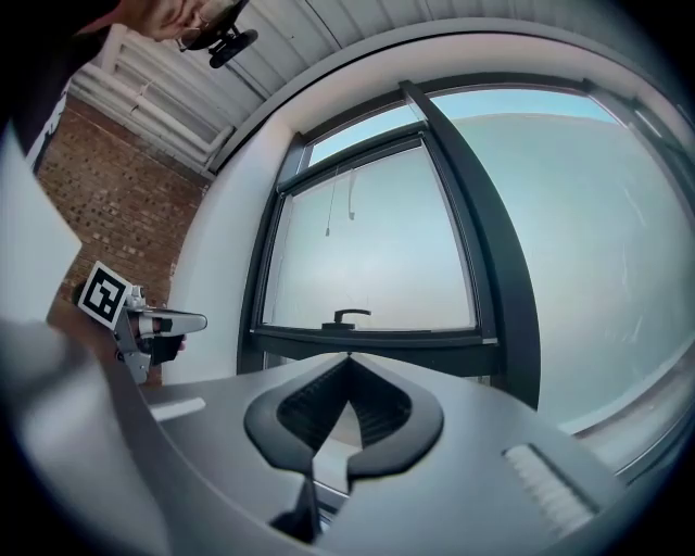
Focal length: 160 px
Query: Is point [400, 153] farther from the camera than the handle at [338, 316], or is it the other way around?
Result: Point [400, 153].
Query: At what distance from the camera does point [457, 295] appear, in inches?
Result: Roughly 15.1 inches.
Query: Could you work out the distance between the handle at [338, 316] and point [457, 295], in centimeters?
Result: Roughly 35.0 centimeters.
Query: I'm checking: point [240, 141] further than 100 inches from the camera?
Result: No.
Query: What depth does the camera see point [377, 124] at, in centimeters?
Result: Roughly 80.4 centimeters.
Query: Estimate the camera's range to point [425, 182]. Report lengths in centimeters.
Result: Roughly 52.3 centimeters.
